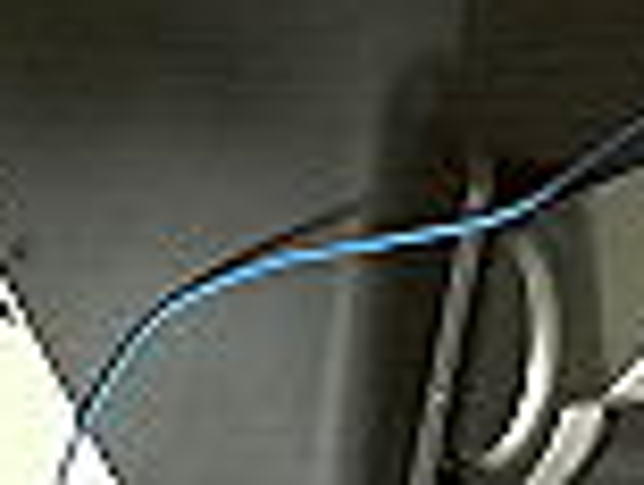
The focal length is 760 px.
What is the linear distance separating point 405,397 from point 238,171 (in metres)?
0.121

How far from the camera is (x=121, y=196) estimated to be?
1.036 ft

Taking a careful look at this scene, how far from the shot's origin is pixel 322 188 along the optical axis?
1.095 feet

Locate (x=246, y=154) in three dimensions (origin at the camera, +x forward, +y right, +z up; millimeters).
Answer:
(327, -32, 38)

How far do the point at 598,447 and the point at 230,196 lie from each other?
0.581 ft

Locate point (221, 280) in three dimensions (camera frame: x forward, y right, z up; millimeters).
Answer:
(321, -42, -16)

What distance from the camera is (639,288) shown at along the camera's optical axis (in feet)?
0.892

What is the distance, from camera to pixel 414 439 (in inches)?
12.73

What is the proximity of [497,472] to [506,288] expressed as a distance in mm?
72

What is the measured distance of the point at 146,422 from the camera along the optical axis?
0.323 m

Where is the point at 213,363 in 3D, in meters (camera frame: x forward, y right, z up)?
(0.327, -0.046, -0.052)

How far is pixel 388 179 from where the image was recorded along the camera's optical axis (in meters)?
0.339

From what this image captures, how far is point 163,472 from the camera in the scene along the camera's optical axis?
326mm

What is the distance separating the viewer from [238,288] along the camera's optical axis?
326mm

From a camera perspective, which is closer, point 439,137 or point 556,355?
point 556,355

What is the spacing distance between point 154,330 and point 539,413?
15.8 cm

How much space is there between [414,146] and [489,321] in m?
0.086

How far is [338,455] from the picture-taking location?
338 millimetres

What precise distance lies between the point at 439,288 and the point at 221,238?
0.310 feet
